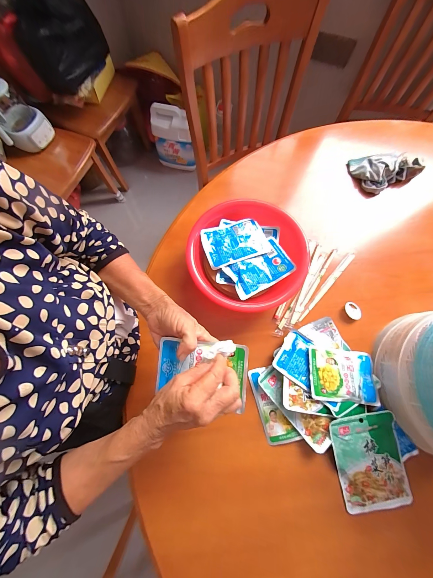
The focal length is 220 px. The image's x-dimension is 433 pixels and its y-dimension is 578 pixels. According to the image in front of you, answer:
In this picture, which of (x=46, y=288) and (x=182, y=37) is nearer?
(x=46, y=288)

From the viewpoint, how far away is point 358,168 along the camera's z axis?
1.857ft

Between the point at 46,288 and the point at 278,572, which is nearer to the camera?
the point at 46,288

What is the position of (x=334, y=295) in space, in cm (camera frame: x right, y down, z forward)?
(24.4, 0.9, 49.3)

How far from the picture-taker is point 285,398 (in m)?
0.411

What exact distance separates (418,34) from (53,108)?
1.479 meters

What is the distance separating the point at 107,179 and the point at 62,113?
0.326 metres

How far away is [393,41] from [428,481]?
4.361 ft

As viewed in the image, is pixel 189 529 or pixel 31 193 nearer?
pixel 31 193

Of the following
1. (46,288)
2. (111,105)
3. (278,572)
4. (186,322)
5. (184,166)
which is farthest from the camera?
(184,166)

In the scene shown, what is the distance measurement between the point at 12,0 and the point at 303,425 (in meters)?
1.614

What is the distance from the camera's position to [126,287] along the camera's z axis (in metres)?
0.338

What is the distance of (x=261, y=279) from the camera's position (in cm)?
45.2

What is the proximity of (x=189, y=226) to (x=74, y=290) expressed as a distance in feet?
1.039

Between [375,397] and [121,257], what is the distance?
0.497 metres

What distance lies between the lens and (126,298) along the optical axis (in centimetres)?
34.2

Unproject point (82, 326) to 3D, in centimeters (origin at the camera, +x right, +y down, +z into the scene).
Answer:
(-16.8, 4.5, 26.9)

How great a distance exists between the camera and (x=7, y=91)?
2.492ft

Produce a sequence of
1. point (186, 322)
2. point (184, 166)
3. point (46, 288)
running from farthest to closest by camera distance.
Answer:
point (184, 166), point (186, 322), point (46, 288)

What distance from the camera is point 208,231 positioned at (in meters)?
0.465

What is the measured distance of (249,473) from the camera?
40.8cm

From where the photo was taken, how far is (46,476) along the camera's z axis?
26.2cm

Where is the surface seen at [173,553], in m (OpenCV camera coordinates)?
(-0.072, 0.418, 0.376)
